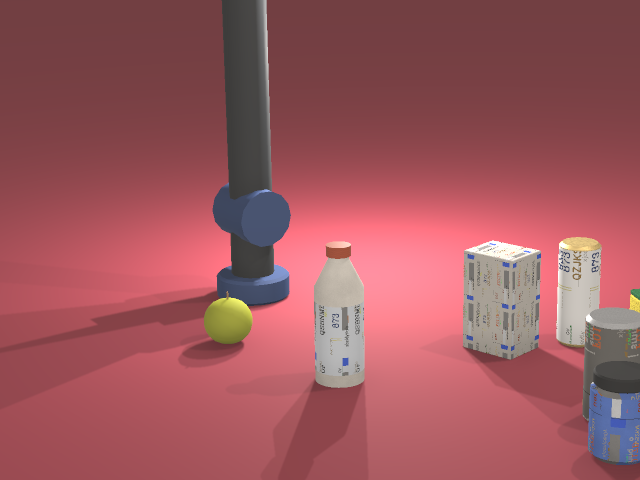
### What's the distance from my viewpoint to the box at (501, 299)? A rough figure will do. Write numbers in words.
One hundred eighty-four centimetres

### Which is closer to the camera if you compare the jar at (615, 413) and the can at (577, 288)?
The jar

### checking depth order, point (262, 238) or the bottle at (339, 320) nearer the camera?
The bottle at (339, 320)

### When you look at this photo, can you tell me which of the two, point (479, 233) or point (603, 401), is positioned farther away from the camera that took it?
Point (479, 233)

### How far is the jar at (615, 413) from point (367, 112)? A rough figure will do. Write numbers in words.
Two hundred one centimetres

### How far does the camera sit from point (125, 159)? A rough figure will do. Write numbers in words.
Three hundred one centimetres

### is the camera less than 400 centimetres away from point (276, 185)
Yes or no?
Yes

